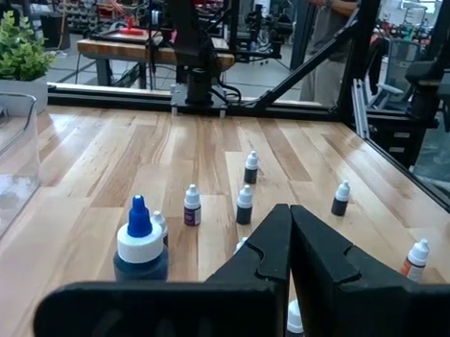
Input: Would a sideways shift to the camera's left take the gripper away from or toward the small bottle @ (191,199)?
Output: toward
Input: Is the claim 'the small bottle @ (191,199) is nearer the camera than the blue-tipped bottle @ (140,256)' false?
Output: yes
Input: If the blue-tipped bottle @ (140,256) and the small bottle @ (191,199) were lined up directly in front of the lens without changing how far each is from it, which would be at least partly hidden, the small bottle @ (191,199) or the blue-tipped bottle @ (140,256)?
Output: the small bottle
